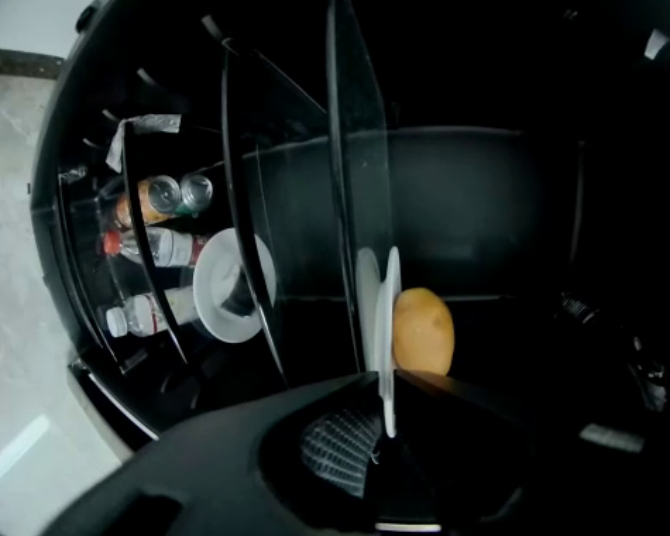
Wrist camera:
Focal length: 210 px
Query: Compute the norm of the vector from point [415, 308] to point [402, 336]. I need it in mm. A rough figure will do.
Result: 26
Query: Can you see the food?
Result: yes
